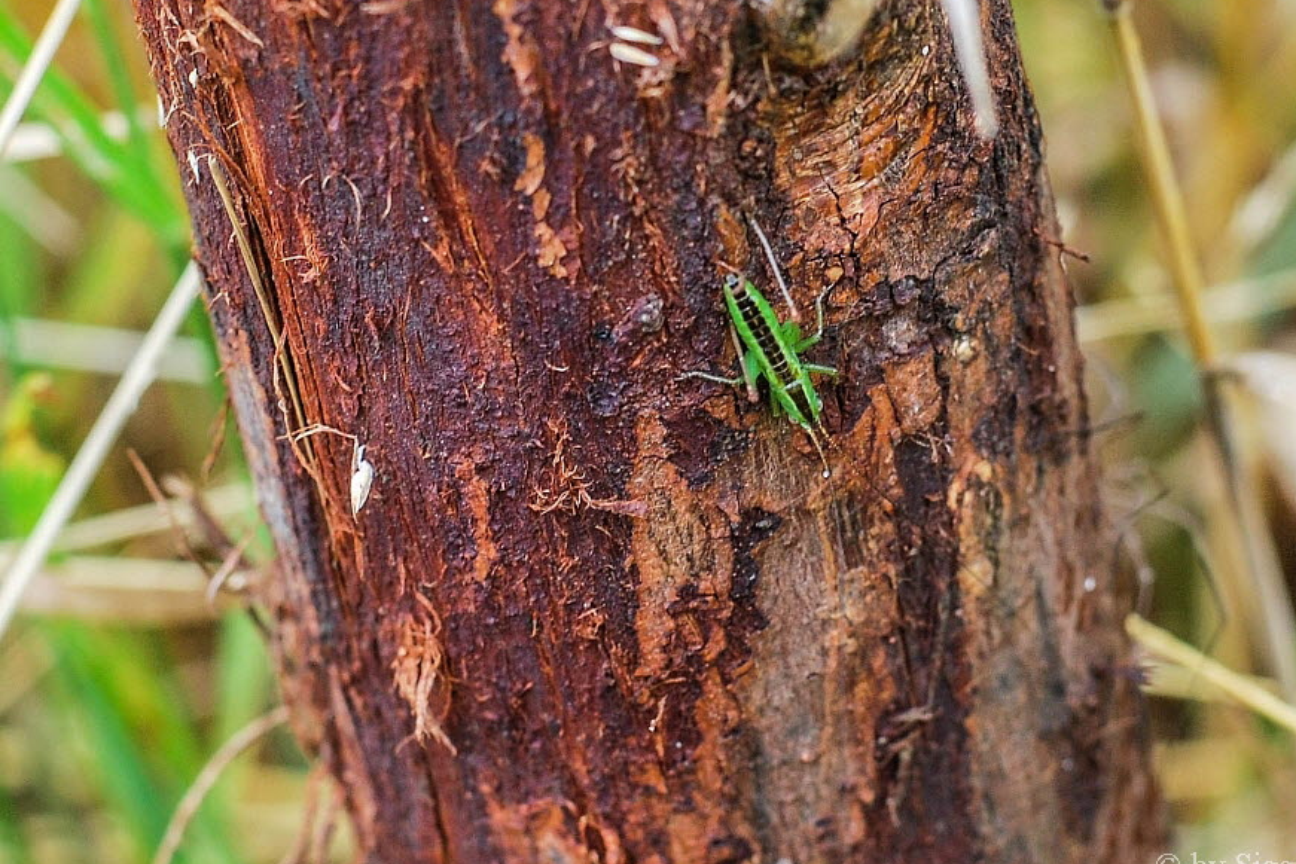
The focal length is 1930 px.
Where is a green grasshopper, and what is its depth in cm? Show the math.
Location: (774, 351)
Opposite edges: (753, 220), (823, 476)
Span in the image = sqrt((823 - 753)**2 + (476 - 220)**2) = 265 px
True span ~ 2.0 cm
Distance = focal length * true span / span in the image = 1930 * 2.0 / 265 = 14.6 cm
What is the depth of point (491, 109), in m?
0.137
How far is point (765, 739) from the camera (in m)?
0.164
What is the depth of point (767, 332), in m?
0.143
